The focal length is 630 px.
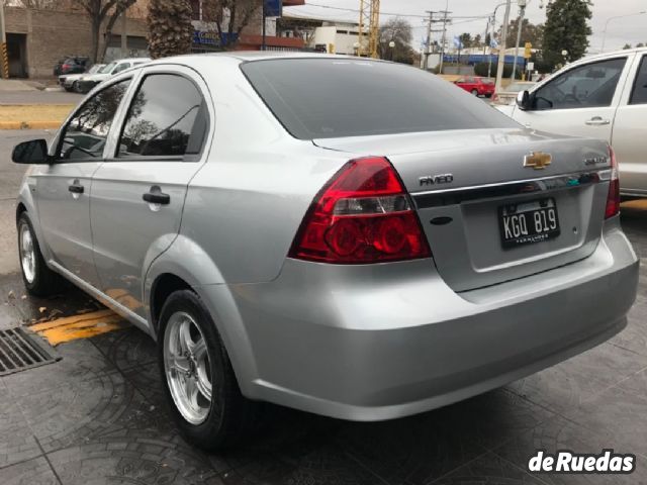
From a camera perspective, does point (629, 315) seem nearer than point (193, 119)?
No

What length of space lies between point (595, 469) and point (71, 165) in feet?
10.7

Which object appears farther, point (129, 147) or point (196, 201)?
point (129, 147)

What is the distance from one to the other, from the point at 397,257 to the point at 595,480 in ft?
4.52

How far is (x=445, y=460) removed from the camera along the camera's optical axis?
277 cm

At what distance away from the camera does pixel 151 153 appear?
3162 millimetres

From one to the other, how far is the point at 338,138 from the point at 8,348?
8.63ft

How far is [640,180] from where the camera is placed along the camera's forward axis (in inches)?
264

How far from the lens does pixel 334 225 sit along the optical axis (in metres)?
2.14

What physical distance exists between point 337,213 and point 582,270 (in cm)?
123

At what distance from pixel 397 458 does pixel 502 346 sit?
2.65 feet

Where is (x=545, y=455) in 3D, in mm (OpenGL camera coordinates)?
(981, -941, -2803)

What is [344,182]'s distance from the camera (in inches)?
84.9

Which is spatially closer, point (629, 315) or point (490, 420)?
point (490, 420)

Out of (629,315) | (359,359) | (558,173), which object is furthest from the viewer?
(629,315)

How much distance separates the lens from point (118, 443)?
9.39 ft

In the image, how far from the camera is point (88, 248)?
3.65m

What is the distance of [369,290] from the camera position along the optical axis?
2.13m

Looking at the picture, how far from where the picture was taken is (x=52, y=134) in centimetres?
1498

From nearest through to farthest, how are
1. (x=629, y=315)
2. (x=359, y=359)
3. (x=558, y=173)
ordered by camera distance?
(x=359, y=359), (x=558, y=173), (x=629, y=315)

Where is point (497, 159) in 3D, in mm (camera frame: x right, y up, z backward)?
(662, 317, -2408)

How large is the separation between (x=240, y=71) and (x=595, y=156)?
1.64m

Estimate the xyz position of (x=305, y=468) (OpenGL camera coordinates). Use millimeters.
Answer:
(-75, -961, -2697)
